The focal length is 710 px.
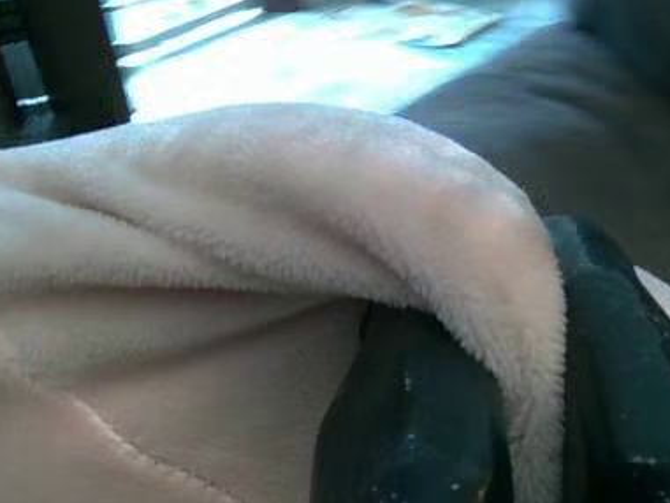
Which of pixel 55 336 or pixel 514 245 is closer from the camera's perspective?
pixel 514 245

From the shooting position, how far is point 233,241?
78 mm

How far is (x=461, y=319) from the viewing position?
6.1cm

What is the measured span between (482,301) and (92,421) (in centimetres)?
6.2

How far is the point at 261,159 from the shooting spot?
7.7 cm

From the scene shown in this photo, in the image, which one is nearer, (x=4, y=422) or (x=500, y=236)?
(x=500, y=236)

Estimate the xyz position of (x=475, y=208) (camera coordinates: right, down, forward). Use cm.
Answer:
(1.3, -0.4, 6.5)

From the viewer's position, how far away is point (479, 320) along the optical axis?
0.061 metres

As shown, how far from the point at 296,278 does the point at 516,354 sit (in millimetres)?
25

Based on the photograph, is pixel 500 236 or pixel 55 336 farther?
pixel 55 336

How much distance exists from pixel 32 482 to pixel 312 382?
4.5cm

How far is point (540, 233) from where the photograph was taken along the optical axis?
0.066 meters

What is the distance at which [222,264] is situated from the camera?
0.259 feet

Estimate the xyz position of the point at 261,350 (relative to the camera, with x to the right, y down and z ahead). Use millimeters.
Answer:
(-9, 12, 90)

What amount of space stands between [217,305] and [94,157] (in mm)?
25

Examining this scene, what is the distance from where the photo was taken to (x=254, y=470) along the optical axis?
93 millimetres

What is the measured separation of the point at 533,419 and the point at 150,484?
0.059 m

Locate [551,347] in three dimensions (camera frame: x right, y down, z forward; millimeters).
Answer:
(19, 8, 60)

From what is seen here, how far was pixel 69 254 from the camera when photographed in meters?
0.091

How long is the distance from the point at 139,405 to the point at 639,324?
66 mm

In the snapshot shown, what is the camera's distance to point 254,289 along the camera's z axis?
80 millimetres
